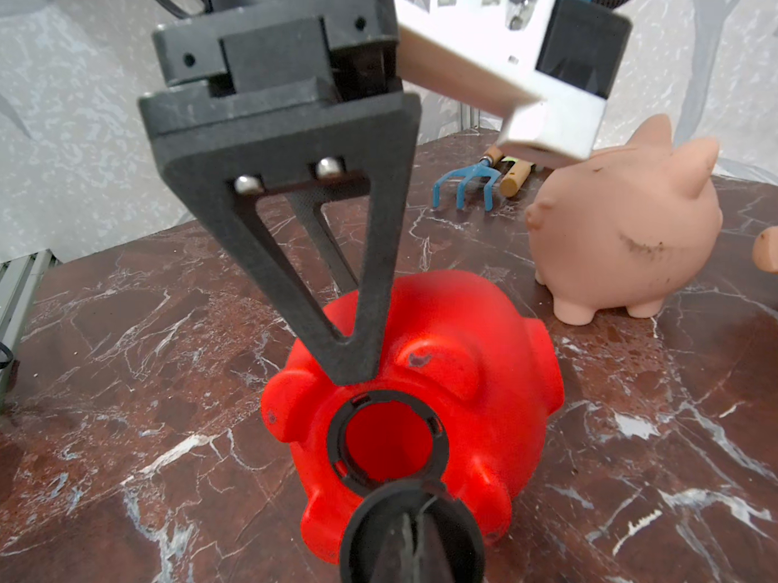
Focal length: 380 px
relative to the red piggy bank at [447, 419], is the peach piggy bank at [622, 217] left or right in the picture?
right
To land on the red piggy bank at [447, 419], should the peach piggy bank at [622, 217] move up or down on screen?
down
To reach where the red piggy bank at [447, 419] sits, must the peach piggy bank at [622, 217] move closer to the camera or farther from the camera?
closer
